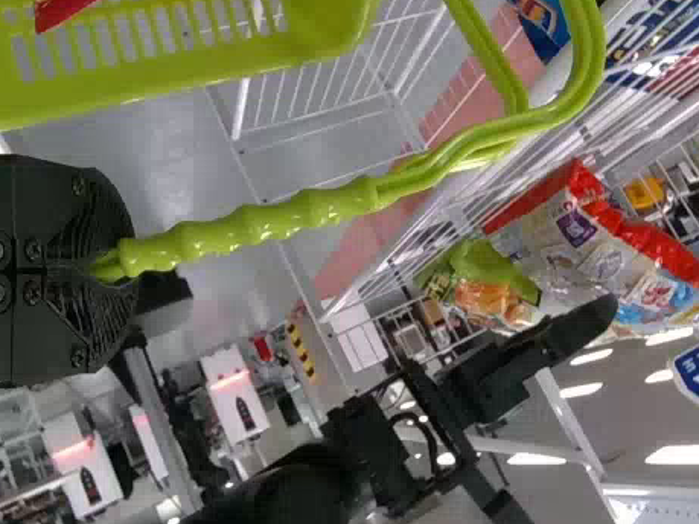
the spot at column 261, row 224 / the basket at pixel column 159, row 70 distance:
18cm
the basket at pixel column 159, row 70 z-depth:
32cm
the spot at column 11, row 17 distance to camera:
29cm
camera depth of the spot at column 5, row 60:
29cm
Distance (the spot at column 277, row 504, the spot at column 11, row 17):
33cm
